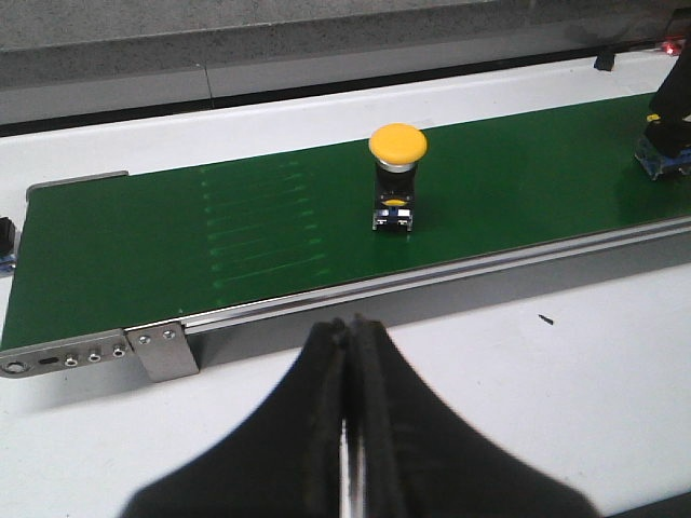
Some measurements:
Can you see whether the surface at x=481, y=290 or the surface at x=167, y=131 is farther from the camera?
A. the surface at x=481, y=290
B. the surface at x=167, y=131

B

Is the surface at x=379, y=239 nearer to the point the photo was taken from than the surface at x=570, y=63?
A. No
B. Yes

B

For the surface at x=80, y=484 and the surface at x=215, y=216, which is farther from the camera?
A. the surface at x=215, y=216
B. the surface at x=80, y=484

A

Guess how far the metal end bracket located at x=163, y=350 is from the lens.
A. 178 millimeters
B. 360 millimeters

B

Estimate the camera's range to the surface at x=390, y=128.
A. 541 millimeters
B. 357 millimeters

B

